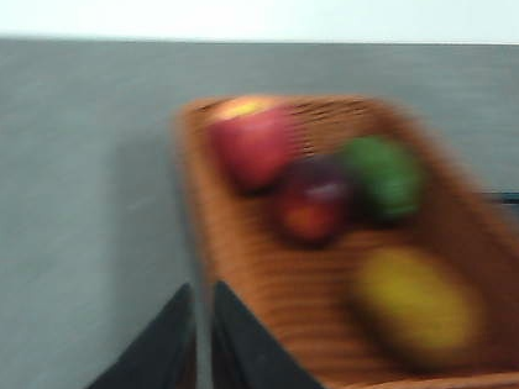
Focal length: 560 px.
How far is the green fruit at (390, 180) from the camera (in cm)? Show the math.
Actual size: about 6.7 cm
Endpoints: (366, 136), (409, 214)
Apparent size = sqrt((409 - 366)^2 + (214 - 136)^2) = 89 px
Distance = focal length * actual size / apparent size = 560 * 6.7 / 89 = 42.2 cm
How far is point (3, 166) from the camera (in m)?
0.47
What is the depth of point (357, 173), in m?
0.40
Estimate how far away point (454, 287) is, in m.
0.32
